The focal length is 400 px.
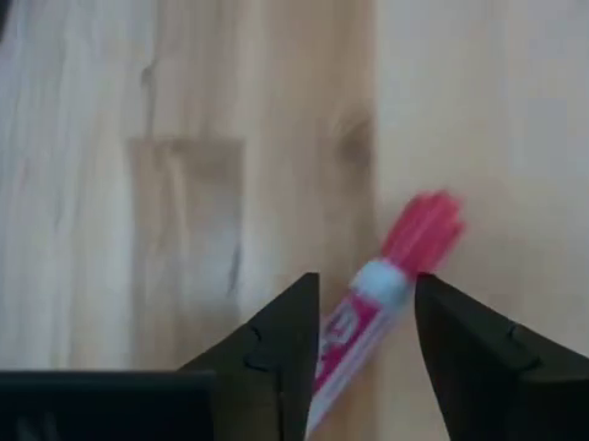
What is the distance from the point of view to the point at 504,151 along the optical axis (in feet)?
0.420

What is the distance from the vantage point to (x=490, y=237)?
0.125m

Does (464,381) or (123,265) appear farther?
(123,265)

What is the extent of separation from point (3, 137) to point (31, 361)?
0.076 m

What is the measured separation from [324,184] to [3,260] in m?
0.108

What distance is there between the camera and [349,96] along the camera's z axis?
136 millimetres

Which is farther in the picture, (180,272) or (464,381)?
(180,272)

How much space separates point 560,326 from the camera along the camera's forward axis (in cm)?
11.8

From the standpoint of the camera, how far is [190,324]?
0.130 meters

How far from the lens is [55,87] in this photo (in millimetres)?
146

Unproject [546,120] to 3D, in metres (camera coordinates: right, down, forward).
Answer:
(0.087, -0.034, 0.128)

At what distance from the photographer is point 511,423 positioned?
5.7 cm

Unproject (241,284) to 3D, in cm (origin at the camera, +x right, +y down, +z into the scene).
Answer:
(-1.7, 2.1, 13.0)

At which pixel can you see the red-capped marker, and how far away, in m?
(387, 300), 0.115 m

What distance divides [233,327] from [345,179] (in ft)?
0.197

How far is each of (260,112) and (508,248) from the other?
0.095 m

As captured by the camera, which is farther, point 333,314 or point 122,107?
point 122,107

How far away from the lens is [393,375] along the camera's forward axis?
0.121 metres
